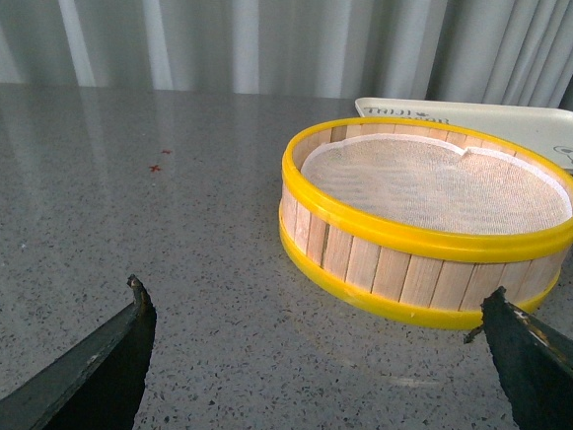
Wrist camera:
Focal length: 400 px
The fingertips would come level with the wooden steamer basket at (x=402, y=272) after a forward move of 10 cm.
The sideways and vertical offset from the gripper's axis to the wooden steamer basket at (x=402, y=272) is 6 cm right and 6 cm down.
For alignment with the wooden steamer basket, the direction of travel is right.
